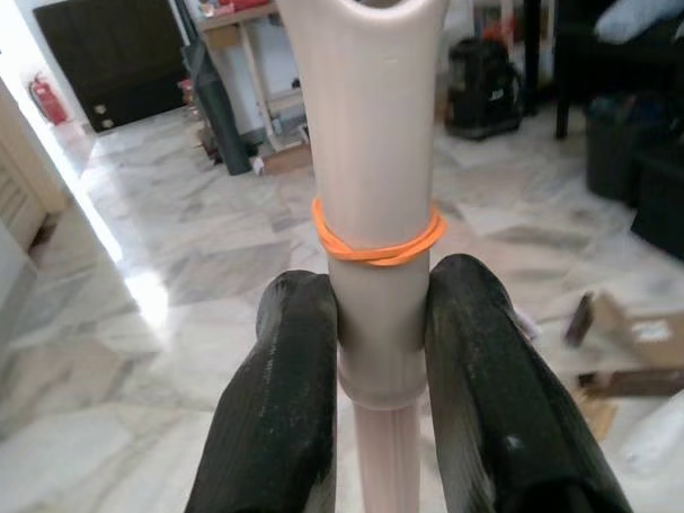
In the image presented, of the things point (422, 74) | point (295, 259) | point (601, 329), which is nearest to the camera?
point (422, 74)

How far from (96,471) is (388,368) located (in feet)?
3.821

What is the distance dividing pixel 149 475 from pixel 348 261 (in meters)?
1.098

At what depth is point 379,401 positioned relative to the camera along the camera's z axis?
103 mm

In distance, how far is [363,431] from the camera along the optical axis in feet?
0.380

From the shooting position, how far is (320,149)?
73 millimetres

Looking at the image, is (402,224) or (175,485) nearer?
(402,224)

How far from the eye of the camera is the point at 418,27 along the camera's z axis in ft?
0.210

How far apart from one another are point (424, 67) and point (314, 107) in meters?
0.018

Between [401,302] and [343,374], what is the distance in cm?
2.7

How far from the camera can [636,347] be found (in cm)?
97.5

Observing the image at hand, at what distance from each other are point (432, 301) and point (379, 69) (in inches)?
1.66

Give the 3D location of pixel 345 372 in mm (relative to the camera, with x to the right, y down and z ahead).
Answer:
(1, 26, 101)

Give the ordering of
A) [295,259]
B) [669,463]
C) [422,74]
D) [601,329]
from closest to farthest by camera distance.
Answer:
1. [422,74]
2. [669,463]
3. [601,329]
4. [295,259]

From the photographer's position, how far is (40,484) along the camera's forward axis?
101.9cm

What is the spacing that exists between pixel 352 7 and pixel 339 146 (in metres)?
0.019

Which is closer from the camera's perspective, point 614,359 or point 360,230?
point 360,230

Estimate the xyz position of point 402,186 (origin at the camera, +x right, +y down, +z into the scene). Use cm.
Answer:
(1.0, -1.1, 7.6)

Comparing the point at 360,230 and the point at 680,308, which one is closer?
the point at 360,230

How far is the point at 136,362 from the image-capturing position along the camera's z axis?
1.287 metres

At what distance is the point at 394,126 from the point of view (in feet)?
0.229

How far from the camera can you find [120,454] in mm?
1040

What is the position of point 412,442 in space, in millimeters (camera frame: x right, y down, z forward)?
(19, 50, 122)
